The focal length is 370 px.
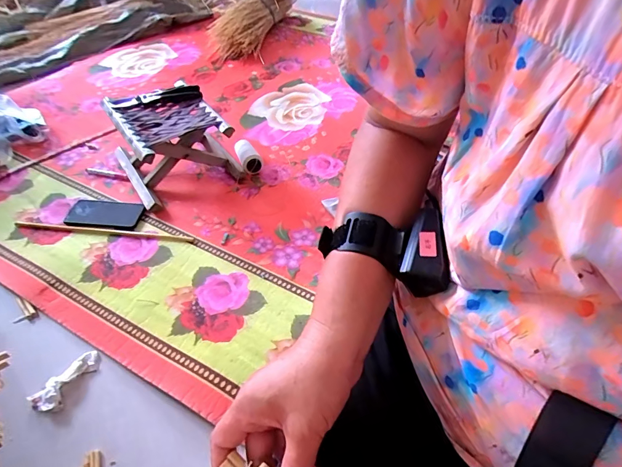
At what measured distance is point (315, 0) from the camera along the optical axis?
185.9 centimetres

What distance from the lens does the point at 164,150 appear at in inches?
32.66

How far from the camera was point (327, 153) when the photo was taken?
1056 mm

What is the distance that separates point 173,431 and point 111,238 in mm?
443

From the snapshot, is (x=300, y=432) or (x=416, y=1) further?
(x=300, y=432)

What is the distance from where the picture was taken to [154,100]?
34.74 inches

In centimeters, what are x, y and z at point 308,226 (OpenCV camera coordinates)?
(-0.5, -1.6, 85.5)

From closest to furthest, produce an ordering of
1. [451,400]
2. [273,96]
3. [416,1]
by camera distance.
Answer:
[416,1] → [451,400] → [273,96]

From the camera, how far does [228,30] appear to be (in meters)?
1.385

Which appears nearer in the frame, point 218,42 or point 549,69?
point 549,69

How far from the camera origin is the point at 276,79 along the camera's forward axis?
1.342 metres

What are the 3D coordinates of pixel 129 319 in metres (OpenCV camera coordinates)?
(-0.332, 0.157, 0.676)

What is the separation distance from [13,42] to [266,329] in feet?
4.863

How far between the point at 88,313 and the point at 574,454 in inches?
28.85

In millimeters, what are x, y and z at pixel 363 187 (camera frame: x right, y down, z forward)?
(45, -39, 317)

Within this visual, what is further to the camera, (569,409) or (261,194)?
(261,194)

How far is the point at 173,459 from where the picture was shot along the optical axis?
536 millimetres

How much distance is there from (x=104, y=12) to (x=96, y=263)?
3.891ft

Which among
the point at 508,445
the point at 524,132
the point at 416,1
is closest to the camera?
the point at 524,132

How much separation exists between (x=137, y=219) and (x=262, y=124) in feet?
1.588

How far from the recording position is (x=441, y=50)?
0.215 meters

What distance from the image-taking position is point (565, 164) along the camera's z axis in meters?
0.160

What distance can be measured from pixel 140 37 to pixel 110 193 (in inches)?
34.10
